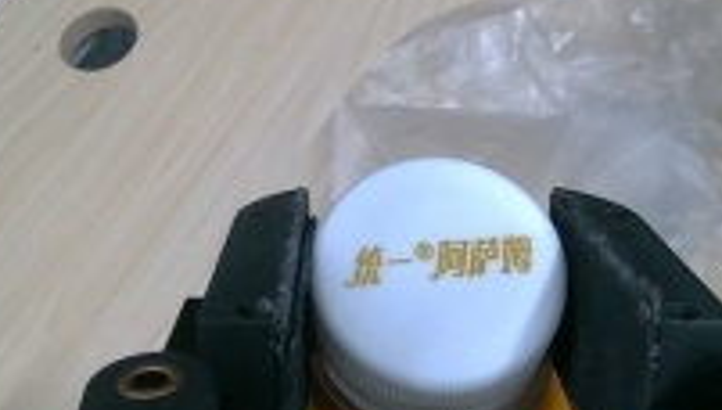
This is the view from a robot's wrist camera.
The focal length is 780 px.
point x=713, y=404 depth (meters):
0.07
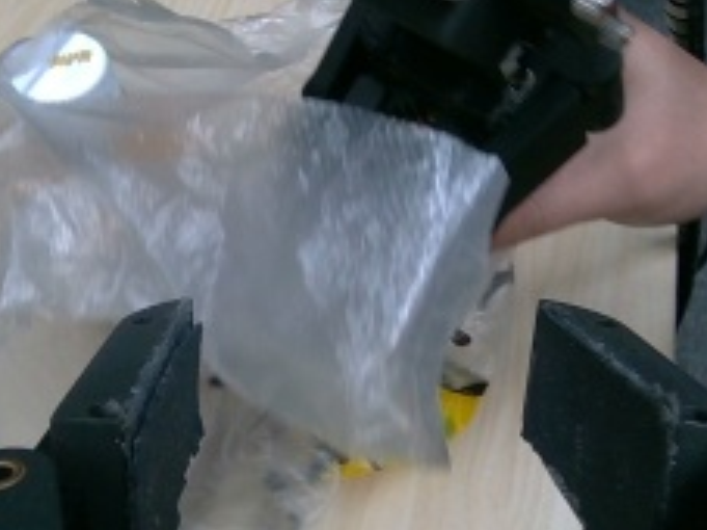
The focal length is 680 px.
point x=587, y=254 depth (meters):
0.36
